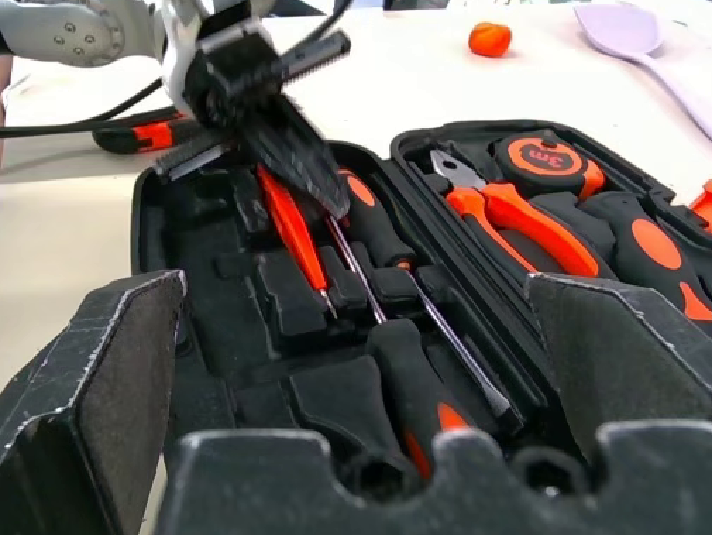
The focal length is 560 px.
In the depth comparison of the spot at (x=467, y=411) and the spot at (x=223, y=33), the closer one is the spot at (x=467, y=411).
The direct distance between the spot at (x=334, y=393) and the slim orange tester screwdriver at (x=292, y=236) works out to 9.0 centimetres.
The distance between the lens and the slim orange tester screwdriver at (x=292, y=236) is 26.5 centimetres.
From the look of it, the spot at (x=110, y=205) is 31.6 centimetres from the camera.
In camera coordinates, the spot at (x=495, y=47) has a depth of 55.6 centimetres.
Ranking the spot at (x=150, y=117) and the spot at (x=227, y=259) by depth, the farther comes out as the spot at (x=150, y=117).
